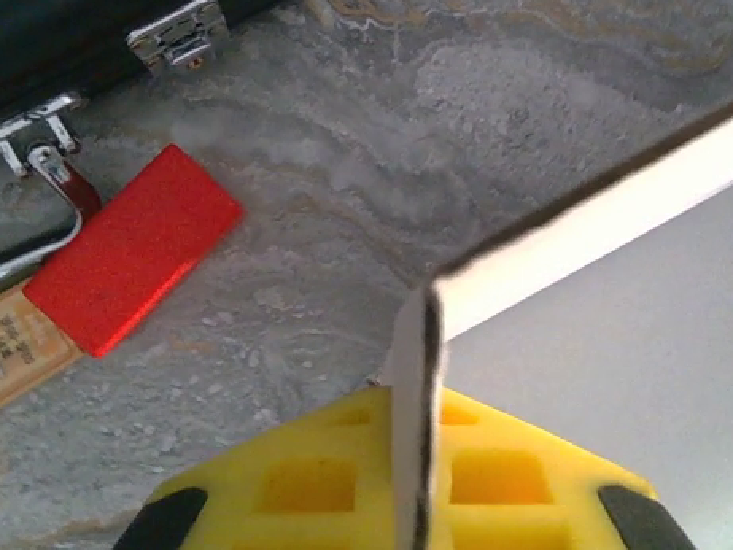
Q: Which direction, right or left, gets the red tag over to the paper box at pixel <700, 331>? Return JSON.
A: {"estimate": "right"}
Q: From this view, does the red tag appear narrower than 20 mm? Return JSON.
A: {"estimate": false}
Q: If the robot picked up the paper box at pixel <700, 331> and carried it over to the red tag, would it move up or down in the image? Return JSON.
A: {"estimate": "up"}
